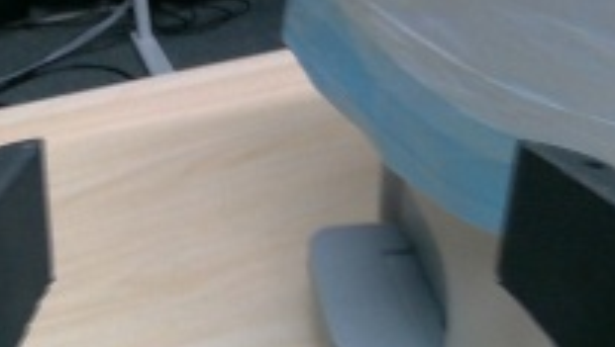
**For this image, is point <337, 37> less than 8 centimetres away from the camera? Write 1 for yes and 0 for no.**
0

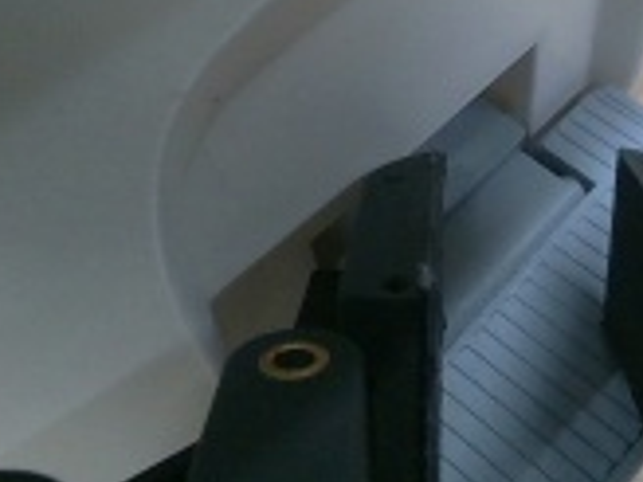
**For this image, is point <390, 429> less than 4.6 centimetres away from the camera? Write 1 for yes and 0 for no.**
0

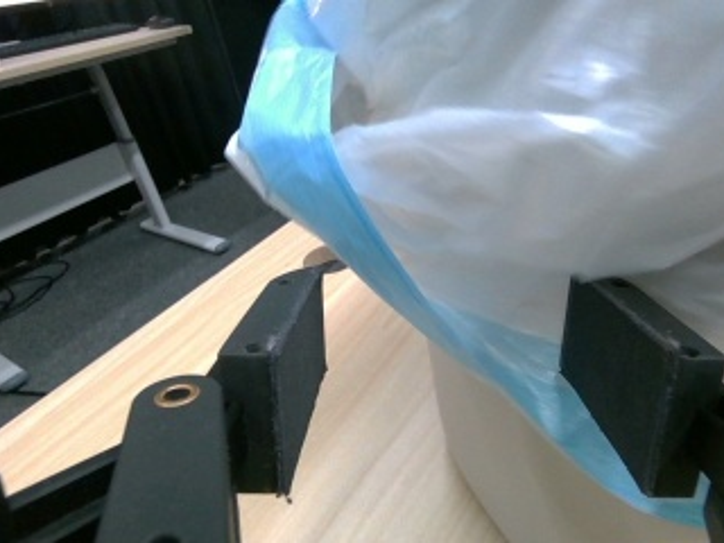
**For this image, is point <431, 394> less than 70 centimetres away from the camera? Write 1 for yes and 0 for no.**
1

